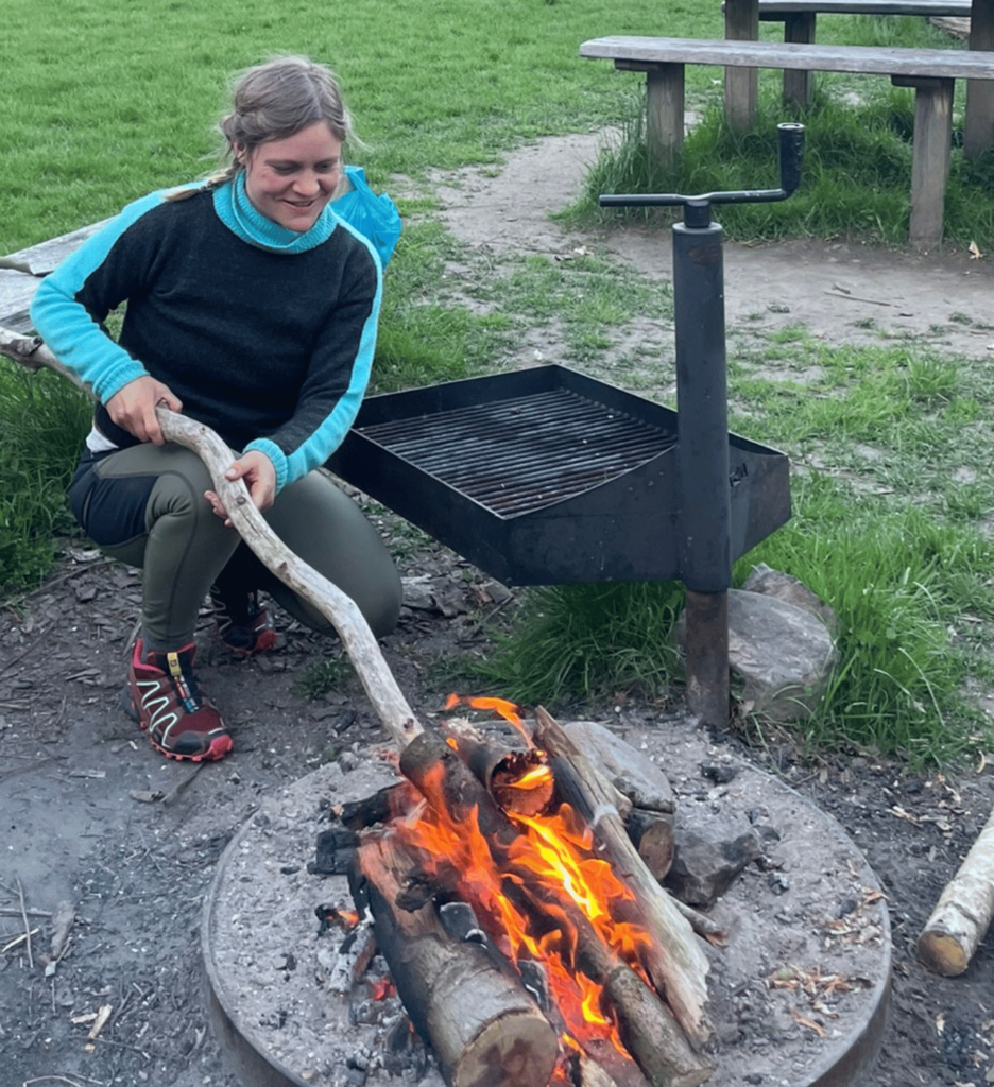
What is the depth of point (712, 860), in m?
2.395
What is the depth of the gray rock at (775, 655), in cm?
314.3
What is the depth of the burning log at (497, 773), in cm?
232.4
